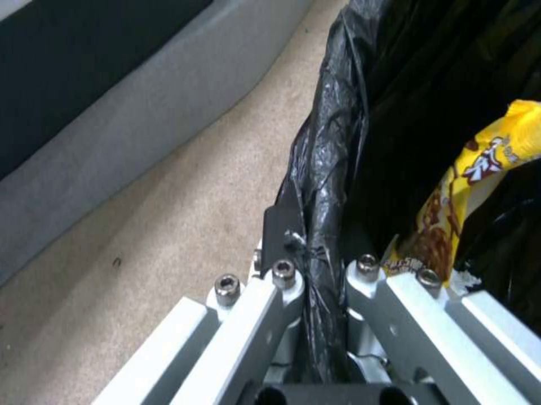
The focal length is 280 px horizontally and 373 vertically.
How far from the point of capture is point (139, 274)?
1.618ft

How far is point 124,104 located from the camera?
49.3cm

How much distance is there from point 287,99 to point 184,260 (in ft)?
1.211

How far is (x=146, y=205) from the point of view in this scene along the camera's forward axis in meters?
0.565

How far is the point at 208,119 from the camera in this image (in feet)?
2.100

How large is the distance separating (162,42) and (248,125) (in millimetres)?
222

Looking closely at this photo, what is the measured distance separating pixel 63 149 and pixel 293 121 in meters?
0.441

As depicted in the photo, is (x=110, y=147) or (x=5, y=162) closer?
(x=5, y=162)

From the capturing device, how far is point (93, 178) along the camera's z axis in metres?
0.534

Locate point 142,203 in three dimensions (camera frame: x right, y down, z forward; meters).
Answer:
(-0.266, -0.003, 0.569)

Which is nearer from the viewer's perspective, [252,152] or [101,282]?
[101,282]

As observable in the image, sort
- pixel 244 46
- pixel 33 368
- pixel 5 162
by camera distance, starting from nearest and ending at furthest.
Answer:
pixel 5 162 < pixel 33 368 < pixel 244 46

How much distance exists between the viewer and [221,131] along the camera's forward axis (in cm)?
63.7

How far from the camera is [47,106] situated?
383 mm

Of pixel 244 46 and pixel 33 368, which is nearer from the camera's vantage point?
pixel 33 368

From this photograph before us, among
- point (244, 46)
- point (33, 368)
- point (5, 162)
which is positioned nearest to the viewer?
point (5, 162)

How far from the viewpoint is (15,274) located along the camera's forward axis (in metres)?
0.528

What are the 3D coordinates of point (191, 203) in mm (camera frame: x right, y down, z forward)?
(-158, -3, 550)

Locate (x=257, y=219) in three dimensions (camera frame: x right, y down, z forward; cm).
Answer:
(-2.4, 1.9, 51.2)

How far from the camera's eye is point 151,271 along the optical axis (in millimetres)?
490

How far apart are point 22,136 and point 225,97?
0.374 meters

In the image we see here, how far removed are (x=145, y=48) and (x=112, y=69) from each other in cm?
6.1

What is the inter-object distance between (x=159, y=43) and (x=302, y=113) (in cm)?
31.2
